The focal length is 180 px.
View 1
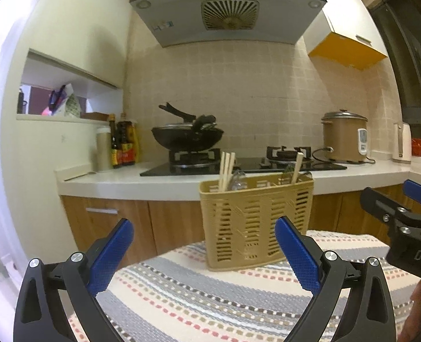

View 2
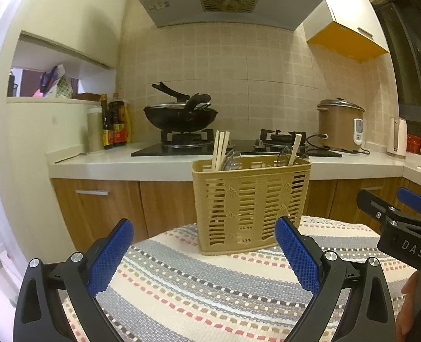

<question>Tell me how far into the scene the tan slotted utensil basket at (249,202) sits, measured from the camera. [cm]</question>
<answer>24.3</answer>
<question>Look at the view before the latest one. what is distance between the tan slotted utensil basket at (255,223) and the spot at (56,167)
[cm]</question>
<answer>69.5</answer>
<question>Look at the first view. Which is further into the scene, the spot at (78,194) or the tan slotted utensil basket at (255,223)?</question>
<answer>spot at (78,194)</answer>
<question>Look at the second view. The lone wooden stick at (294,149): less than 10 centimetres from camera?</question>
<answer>No.</answer>
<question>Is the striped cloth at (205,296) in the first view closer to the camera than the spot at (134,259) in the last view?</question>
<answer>Yes.</answer>
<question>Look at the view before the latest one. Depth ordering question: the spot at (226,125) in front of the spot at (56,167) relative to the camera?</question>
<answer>No.</answer>
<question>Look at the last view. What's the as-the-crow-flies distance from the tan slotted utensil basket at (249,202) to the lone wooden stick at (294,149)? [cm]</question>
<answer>9.7</answer>
